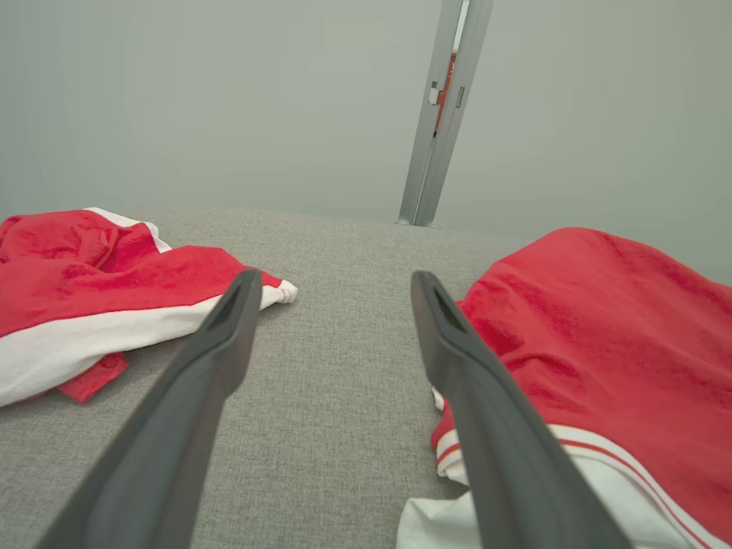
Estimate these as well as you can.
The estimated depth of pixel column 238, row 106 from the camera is 0.641 m.
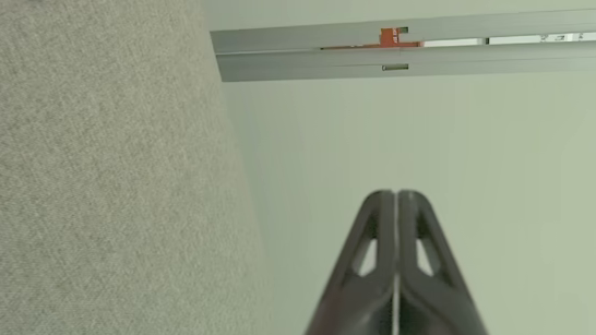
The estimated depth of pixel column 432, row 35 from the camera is 0.669 m.
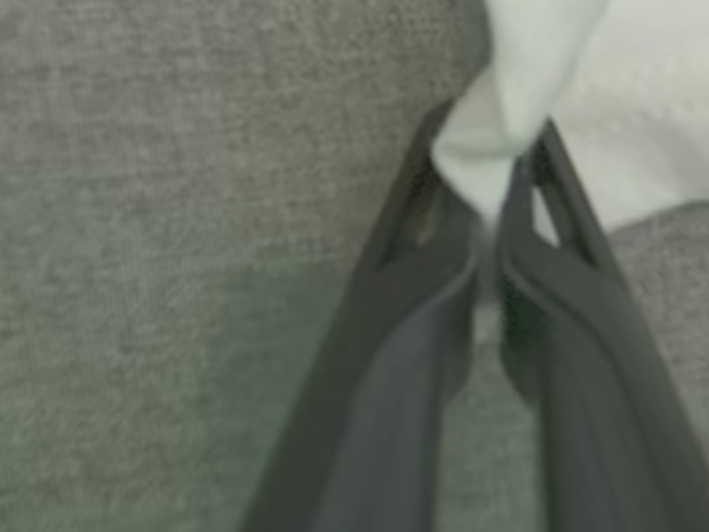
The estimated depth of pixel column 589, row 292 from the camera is 0.076 m.
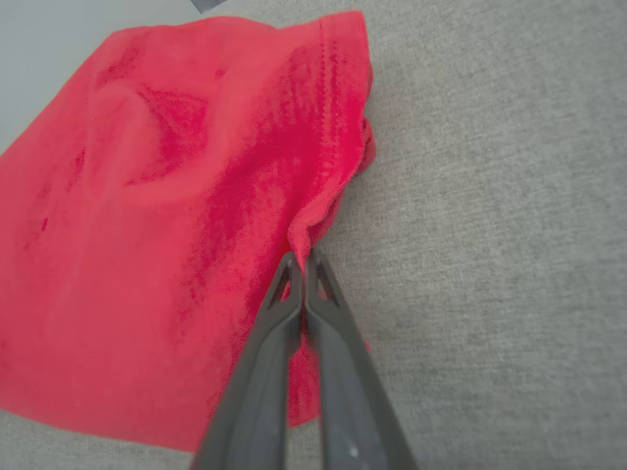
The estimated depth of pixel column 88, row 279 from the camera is 0.153 m.
